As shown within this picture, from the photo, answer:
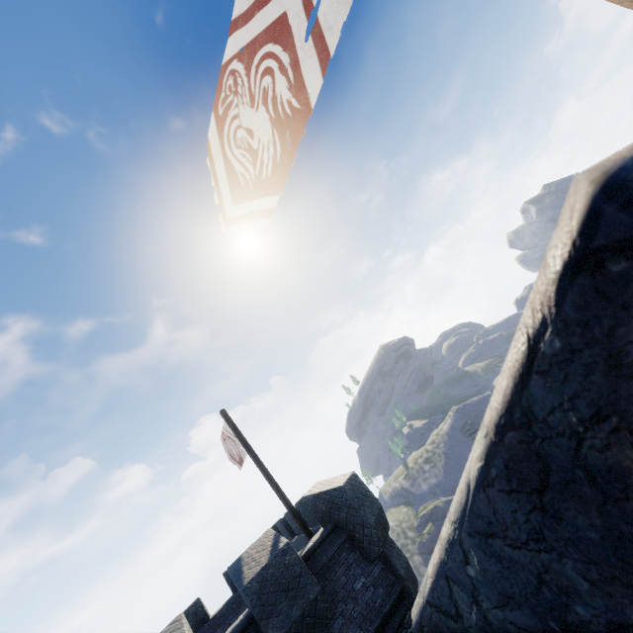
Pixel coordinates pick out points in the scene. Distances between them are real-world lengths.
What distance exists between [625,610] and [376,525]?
957 cm

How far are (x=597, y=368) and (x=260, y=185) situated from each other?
3.53 metres

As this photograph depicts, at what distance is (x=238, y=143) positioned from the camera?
3.47 m

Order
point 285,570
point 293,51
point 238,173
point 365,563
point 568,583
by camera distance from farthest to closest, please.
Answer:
point 365,563
point 285,570
point 238,173
point 293,51
point 568,583

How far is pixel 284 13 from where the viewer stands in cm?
271

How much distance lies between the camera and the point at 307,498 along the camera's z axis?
8.93 m

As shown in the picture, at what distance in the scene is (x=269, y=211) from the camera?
11.2 ft

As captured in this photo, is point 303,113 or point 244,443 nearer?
point 303,113

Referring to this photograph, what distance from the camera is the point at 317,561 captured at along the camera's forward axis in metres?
7.89

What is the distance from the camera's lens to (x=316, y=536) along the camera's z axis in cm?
863

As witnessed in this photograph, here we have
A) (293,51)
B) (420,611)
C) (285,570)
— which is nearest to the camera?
(420,611)

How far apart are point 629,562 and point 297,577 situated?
29.3ft

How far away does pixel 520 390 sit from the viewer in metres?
0.39

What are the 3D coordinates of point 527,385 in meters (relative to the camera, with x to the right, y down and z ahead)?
(0.25, 0.08, 0.38)

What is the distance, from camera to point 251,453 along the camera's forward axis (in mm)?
10172

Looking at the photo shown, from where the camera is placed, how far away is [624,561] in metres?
0.38

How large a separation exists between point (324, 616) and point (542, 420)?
368 inches

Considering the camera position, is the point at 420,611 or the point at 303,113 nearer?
the point at 420,611

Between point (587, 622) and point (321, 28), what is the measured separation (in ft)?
11.3

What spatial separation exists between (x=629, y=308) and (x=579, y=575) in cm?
40

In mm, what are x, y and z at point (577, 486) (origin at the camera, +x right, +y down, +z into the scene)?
(314, 205, 382)

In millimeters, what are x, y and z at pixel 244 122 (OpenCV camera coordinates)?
(-754, -2045, 3330)

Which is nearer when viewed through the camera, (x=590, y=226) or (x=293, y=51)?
(x=590, y=226)
